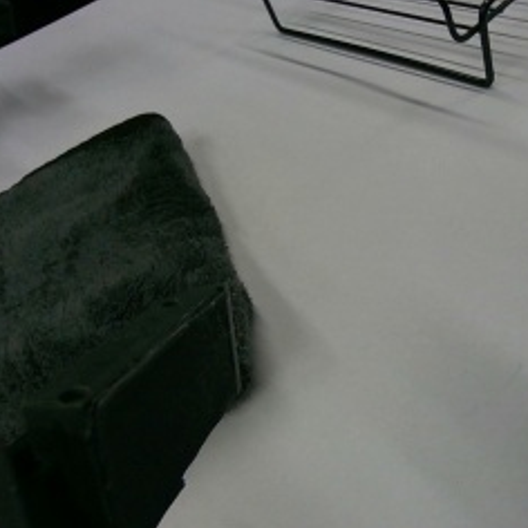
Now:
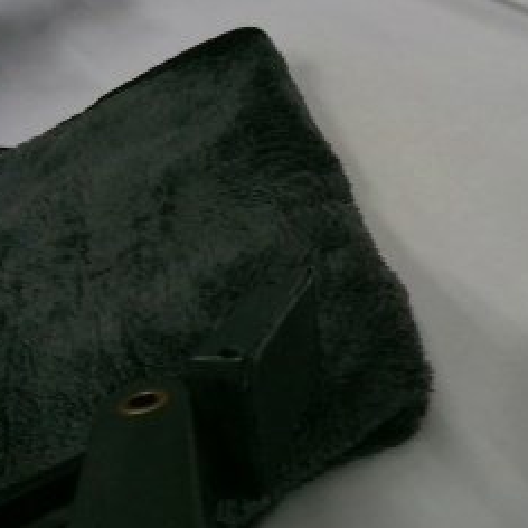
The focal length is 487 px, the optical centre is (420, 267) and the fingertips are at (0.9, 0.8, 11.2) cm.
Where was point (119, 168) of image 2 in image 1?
[36, 228]
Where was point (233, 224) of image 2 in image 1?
[122, 260]
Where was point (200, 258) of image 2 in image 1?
[93, 286]
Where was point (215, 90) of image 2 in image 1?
[120, 163]
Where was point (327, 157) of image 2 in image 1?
[203, 206]
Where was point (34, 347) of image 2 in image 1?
out of view
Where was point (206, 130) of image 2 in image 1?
[108, 194]
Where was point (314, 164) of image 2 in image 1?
[191, 212]
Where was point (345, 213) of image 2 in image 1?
[208, 244]
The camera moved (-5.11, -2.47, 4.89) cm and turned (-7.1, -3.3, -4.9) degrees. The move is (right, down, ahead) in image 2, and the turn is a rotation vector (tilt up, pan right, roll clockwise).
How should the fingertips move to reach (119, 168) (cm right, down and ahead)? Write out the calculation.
In image 1: (36, 228)
Lens distortion: small, but the parallax is too slight for a reliable depth
Depth by eye ~ 19.6 cm
Right of the camera = (x - centre x) * depth / focal length = (119 - 420) * 19.6 / 487 = -12.1 cm
Down from the camera = (y - centre y) * depth / focal length = (168 - 267) * 19.6 / 487 = -4.0 cm
From the fingertips = (right, down, depth) - fingertips = (-12.1, -4.0, 19.6) - (0.9, 0.8, 11.2) = (-13.0, -4.8, 8.4) cm
Would the fingertips close on that exact spot? no
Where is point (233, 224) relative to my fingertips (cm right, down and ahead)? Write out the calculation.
In image 1: (122, 260)
Lens distortion: small
Without the rotation = (122, 260) rotated by (7.1, 3.3, 4.9) degrees = (160, 177)
Shift in x = 160 - 233 = -73 px
Pixels from centre = 160 - 420 = -260 px
Depth = (focal length * move right - pixels from centre * move ahead) / shift = (487 * (-5.11) - (-260) * 4.89) / (-73) = (-2488.57 - (-1271.4)) / (-73) = -1217.17 / (-73) = 16.7 cm
Right of the camera = (x - centre x) * depth / focal length = (233 - 420) * 16.7 / 487 = -6.4 cm
Down from the camera = (y - centre y) * depth / focal length = (224 - 267) * 16.7 / 487 = -1.5 cm
From the fingertips = (right, down, depth) - fingertips = (-6.4, -1.5, 16.7) - (0.9, 0.8, 11.2) = (-7.3, -2.3, 5.5) cm
Would the fingertips close on that exact spot? no
